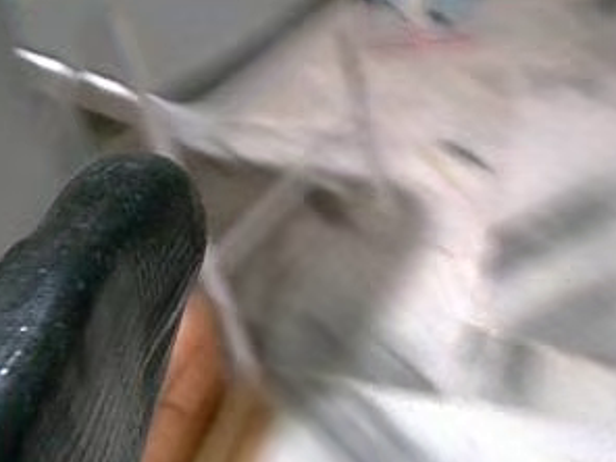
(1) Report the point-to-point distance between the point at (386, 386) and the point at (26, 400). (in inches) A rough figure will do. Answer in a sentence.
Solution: Between the point at (386, 386) and the point at (26, 400), the distance is 42 inches.
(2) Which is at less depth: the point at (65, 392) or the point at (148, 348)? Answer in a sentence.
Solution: Comparing how far the point at (65, 392) and the point at (148, 348) are from the camera, the nearer is the point at (65, 392).
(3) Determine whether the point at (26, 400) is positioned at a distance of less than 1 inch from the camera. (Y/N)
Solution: N
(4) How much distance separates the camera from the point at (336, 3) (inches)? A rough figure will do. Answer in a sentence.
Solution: The distance from the camera to the point at (336, 3) is 43 inches.
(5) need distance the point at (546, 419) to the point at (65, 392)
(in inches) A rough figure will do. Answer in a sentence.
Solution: The segment joining the point at (546, 419) and the point at (65, 392) has a length of 42 inches.
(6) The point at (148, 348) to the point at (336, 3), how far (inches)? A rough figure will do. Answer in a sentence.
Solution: The point at (148, 348) and the point at (336, 3) are 41 inches apart.
